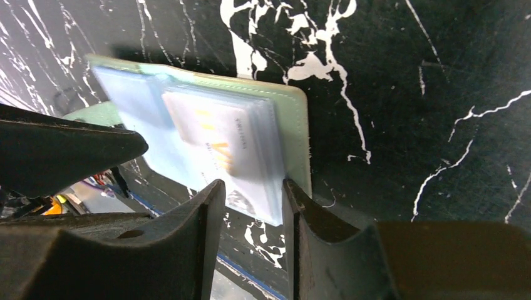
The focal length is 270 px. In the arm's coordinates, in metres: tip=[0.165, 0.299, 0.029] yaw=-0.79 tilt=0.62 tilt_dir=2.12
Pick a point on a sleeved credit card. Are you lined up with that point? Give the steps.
Sleeved credit card: at (219, 144)
Where the gripper would land if lowered vertically: (254, 181)
Offset right in the picture ≈ -0.021 m
Offset up in the picture ≈ 0.018 m
Picture right, in the arm's axes = (cos(yaw), sin(yaw)) = (cos(-0.79), sin(-0.79)) = (0.704, -0.710)
Picture up, in the arm's axes = (-sin(yaw), cos(yaw)) = (0.710, 0.704)
Move = offset right * picture right + offset up * picture up = -0.021 * (0.704, -0.710) + 0.018 * (0.710, 0.704) = (-0.002, 0.028) m
Target = tip + move = (0.165, 0.299) + (-0.002, 0.028) = (0.163, 0.327) m
Length of the move = sqrt((-0.002)^2 + 0.028^2) = 0.028 m
Lined up (within 0.02 m)? 0.028 >= 0.02, so no
